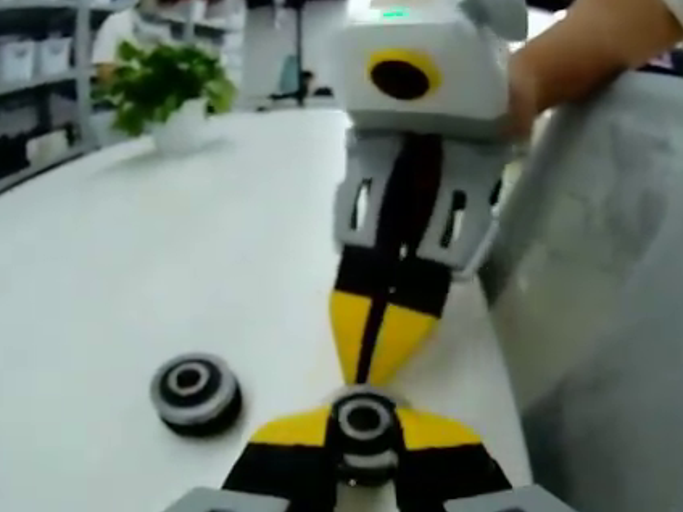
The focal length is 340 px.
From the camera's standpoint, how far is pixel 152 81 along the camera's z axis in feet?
1.98

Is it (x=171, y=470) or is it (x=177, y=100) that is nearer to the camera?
(x=171, y=470)

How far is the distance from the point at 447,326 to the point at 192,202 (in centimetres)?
35.2

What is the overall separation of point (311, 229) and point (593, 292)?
9.71 inches

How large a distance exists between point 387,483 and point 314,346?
90 mm

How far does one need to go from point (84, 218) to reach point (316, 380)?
17.07 inches

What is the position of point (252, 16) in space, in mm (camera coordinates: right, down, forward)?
(-1327, -3425, 3935)

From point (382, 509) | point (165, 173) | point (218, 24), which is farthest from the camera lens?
point (218, 24)

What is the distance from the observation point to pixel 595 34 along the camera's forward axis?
158 mm

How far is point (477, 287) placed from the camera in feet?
0.77

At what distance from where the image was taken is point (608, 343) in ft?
0.43

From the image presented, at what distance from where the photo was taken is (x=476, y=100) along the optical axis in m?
0.11

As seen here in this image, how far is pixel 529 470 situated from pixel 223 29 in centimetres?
473.4

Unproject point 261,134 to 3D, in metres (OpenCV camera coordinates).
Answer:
(-0.231, -0.347, 0.922)

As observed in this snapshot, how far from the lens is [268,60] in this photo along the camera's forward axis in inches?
168.45

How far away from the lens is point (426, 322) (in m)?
0.14

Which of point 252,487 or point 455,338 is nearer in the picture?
point 252,487

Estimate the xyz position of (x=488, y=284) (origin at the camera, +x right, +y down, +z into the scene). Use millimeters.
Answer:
(118, 23, 257)

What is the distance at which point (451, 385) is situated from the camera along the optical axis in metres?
0.16

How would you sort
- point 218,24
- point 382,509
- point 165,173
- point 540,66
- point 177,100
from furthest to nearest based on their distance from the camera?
point 218,24 → point 177,100 → point 165,173 → point 540,66 → point 382,509

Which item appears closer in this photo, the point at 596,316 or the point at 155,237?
the point at 596,316

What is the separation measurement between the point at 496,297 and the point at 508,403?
0.11 meters

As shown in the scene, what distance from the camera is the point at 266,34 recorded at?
410.1cm
